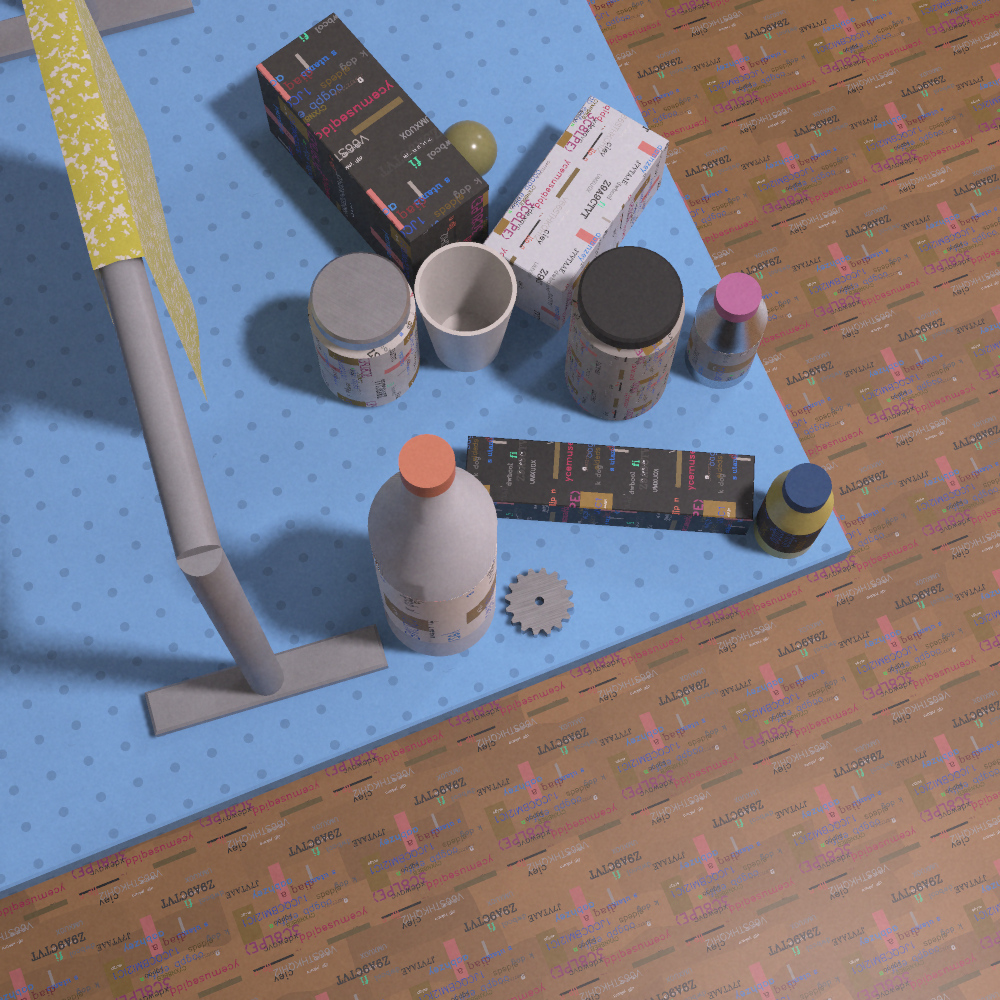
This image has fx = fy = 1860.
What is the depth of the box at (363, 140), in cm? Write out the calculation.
True size ≈ 17.9 cm
Edges: (283, 48), (452, 242)
Size in pixels = √((452 - 283)² + (242 - 48)²) = 257 px
Depth = focal length × true size / size in pixels = 1860 × 17.9 / 257 = 129.5 cm
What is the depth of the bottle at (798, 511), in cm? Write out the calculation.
True size ≈ 4.1 cm
Edges: (766, 496), (823, 524)
Size in pixels = √((823 - 766)² + (524 - 496)²) = 64 px
Depth = focal length × true size / size in pixels = 1860 × 4.1 / 64 = 119.2 cm
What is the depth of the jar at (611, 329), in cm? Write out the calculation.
True size ≈ 6.9 cm
Edges: (570, 319), (675, 346)
Size in pixels = √((675 - 570)² + (346 - 319)²) = 108 px
Depth = focal length × true size / size in pixels = 1860 × 6.9 / 108 = 118.8 cm
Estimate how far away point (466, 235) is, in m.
1.304
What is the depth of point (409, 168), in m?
1.261
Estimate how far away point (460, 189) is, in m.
1.256
